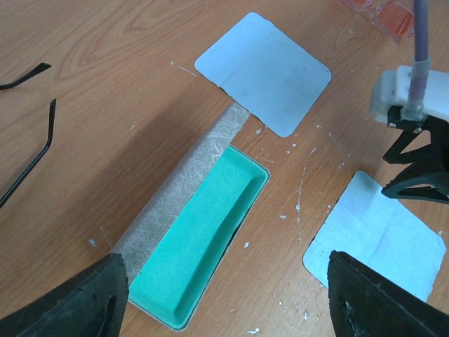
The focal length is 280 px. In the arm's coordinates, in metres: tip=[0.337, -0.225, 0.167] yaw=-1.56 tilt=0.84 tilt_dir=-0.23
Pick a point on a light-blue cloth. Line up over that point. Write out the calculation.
Light-blue cloth: pixel (264, 70)
Spot straight below the gripper: (179, 275)
Gap right in the picture ≈ 0.089 m
Gap up in the picture ≈ 0.237 m
Picture right, in the arm's axes = (cos(yaw), sin(yaw)) = (cos(-1.56), sin(-1.56)) = (0.011, -1.000)
Picture up, in the arm's axes = (-sin(yaw), cos(yaw)) = (1.000, 0.011)
Move = gap right × picture right + gap up × picture up = 0.089 × (0.011, -1.000) + 0.237 × (1.000, 0.011) = (0.238, -0.086) m
Goal = tip + move = (0.337, -0.225) + (0.238, -0.086) = (0.575, -0.311) m
Distance to move = √(0.238² + (-0.086)²) = 0.253 m
Already lined up (within 0.02 m)? 0.253 ≥ 0.02, so no
